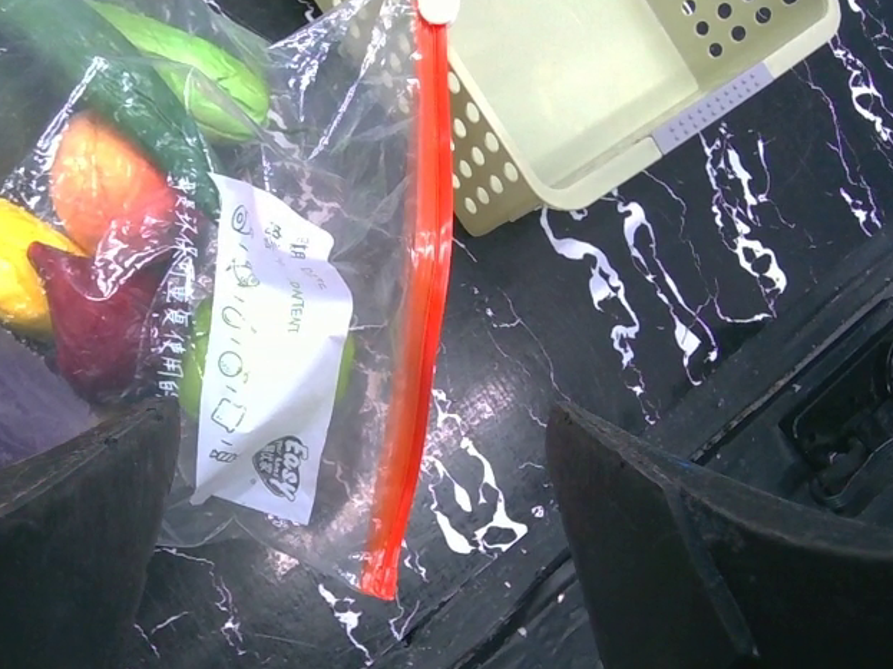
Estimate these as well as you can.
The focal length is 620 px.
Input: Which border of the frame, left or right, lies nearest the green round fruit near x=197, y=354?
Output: Left.
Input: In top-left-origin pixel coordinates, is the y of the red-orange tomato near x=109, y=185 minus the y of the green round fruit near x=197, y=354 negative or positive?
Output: Negative.
